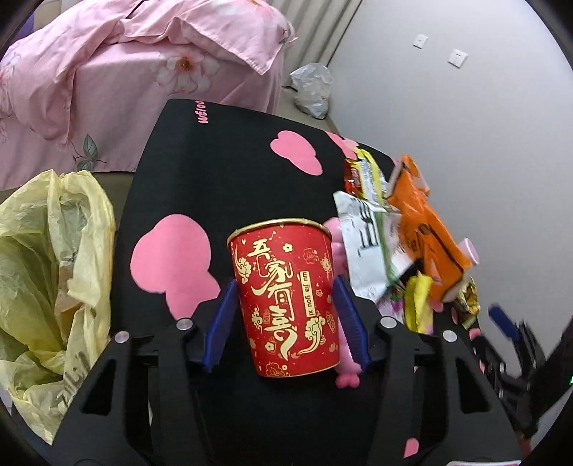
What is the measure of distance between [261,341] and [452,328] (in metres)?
0.310

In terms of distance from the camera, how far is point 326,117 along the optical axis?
64.39 inches

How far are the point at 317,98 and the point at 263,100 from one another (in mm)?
1401

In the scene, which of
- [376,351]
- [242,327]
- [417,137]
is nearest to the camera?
[376,351]

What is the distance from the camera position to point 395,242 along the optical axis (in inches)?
7.13

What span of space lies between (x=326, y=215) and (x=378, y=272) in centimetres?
10.9

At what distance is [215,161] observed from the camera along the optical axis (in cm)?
21.2

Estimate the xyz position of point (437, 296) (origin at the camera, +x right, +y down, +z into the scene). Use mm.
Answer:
(158, 70, 180)

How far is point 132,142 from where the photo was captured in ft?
1.087

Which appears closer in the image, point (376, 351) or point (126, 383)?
point (126, 383)

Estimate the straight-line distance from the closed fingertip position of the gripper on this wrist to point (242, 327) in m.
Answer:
0.044

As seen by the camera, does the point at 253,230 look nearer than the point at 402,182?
Yes

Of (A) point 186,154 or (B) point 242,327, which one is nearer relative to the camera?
(B) point 242,327

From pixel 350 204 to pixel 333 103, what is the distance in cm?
176.5

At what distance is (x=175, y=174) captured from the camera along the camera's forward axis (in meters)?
0.181

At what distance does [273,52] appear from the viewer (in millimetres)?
255

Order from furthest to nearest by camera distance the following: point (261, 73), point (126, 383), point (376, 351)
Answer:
point (261, 73) → point (376, 351) → point (126, 383)

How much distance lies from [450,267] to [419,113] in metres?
0.981

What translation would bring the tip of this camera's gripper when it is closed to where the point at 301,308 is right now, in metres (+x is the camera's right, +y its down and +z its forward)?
(0.009, 0.005, -0.025)

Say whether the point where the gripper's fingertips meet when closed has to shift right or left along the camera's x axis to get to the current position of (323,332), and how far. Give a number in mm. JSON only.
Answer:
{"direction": "right", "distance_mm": 21}

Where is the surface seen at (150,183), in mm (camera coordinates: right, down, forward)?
(-118, -41, 166)

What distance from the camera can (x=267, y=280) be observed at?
0.358 ft

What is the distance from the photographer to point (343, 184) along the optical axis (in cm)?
29.1

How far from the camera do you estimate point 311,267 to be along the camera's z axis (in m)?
0.113

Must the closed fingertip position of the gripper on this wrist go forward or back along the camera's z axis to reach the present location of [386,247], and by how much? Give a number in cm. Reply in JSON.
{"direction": "forward", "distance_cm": 2.5}

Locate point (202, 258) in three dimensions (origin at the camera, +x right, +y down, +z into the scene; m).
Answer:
(-0.060, 0.021, 0.152)

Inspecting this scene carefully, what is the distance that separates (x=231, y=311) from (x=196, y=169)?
148 millimetres
